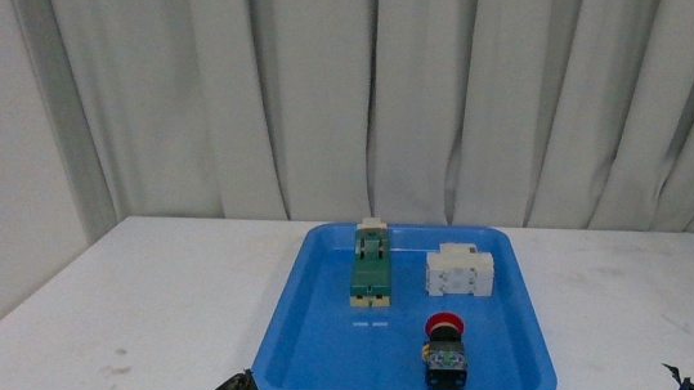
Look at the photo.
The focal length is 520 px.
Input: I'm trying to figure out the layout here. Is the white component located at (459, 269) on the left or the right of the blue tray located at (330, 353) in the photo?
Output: right
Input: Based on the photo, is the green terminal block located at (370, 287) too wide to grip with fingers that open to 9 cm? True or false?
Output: False
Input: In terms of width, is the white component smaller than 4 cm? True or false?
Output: False
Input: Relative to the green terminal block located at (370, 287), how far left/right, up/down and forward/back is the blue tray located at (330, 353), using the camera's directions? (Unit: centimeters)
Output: left by 3.5; down by 6.2; back by 5.3
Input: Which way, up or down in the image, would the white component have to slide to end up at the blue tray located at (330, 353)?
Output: down
